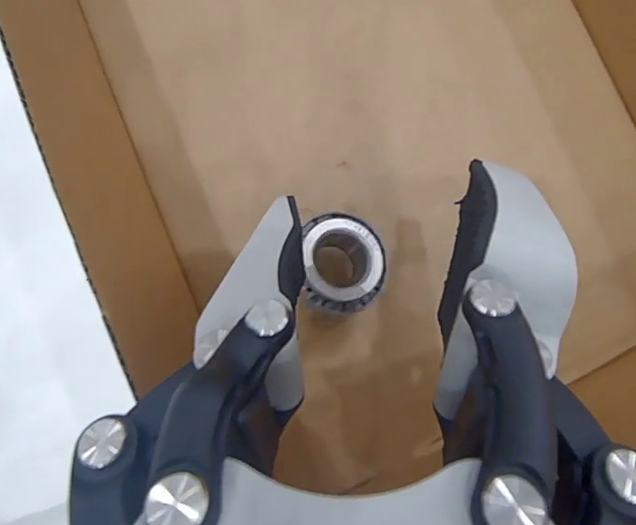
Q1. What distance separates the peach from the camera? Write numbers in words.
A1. Not in view

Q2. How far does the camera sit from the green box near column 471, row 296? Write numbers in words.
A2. No green box in this image

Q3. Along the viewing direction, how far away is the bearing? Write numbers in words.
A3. Eighteen centimetres

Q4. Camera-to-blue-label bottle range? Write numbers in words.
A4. Not visible

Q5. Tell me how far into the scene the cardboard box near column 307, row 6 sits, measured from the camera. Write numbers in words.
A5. Eighteen centimetres

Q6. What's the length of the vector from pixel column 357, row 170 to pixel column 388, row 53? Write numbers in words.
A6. Five centimetres

